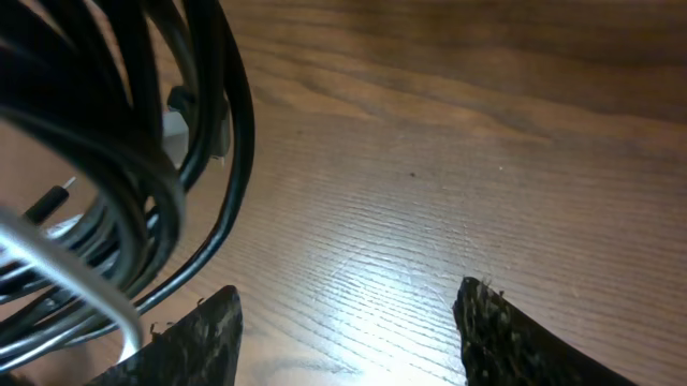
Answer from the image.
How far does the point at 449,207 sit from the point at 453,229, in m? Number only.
0.014
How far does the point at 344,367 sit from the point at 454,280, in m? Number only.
0.107
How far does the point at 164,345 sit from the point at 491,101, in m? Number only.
0.206
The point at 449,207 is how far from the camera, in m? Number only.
0.220
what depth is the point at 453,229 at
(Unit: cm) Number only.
22.0
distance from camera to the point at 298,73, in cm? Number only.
25.7
